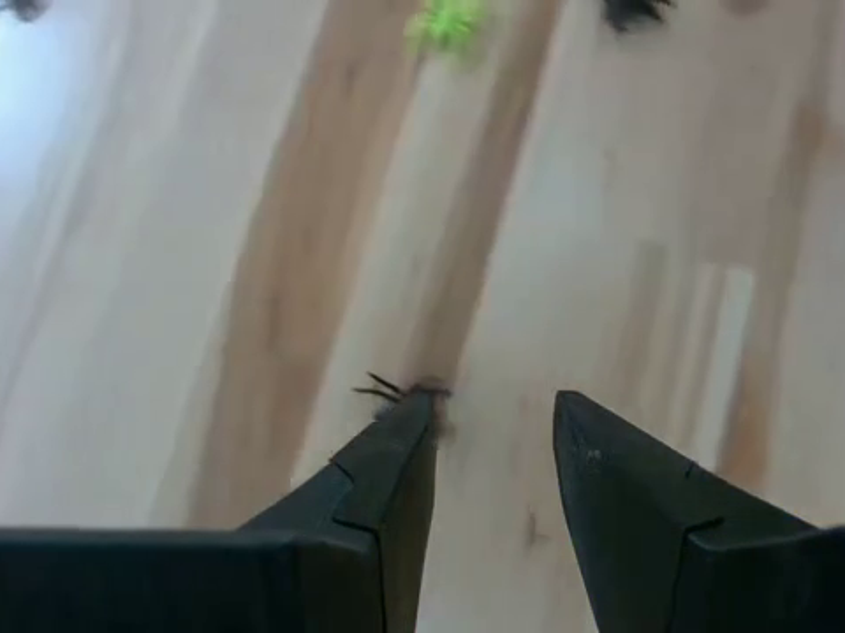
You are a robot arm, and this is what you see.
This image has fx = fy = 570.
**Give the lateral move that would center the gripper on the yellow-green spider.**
1.3 centimeters left

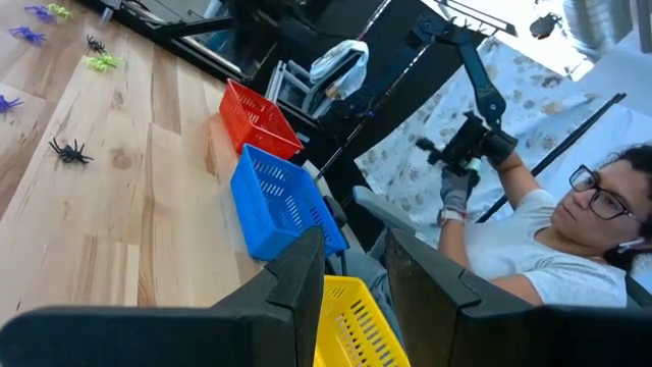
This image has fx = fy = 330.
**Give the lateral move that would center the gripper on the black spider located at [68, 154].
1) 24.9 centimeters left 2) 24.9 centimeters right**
1)

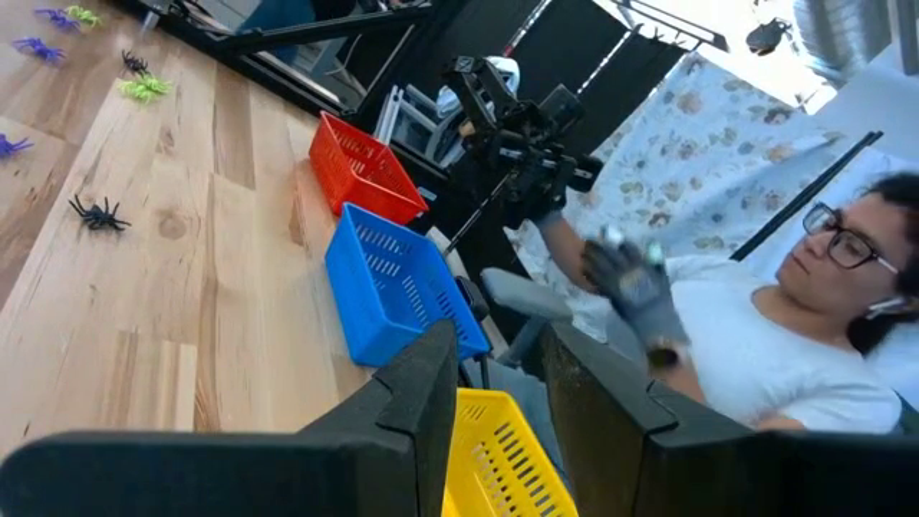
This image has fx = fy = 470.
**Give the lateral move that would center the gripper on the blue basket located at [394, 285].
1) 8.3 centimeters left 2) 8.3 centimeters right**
1)

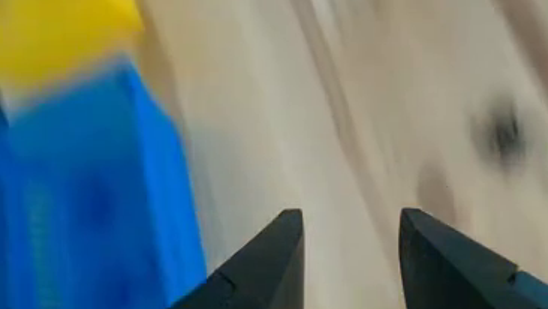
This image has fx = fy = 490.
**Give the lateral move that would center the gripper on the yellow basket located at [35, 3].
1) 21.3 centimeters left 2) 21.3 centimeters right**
1)

